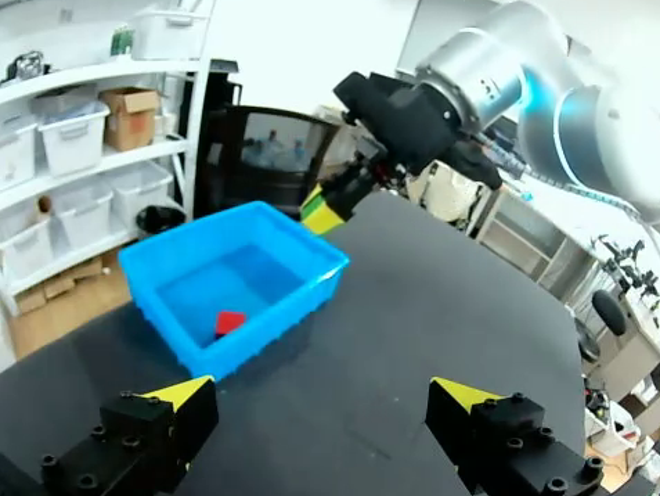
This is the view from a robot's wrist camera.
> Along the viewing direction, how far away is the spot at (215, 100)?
58.4 inches
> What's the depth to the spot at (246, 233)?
16.8 inches
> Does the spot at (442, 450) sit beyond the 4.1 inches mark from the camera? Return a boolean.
true
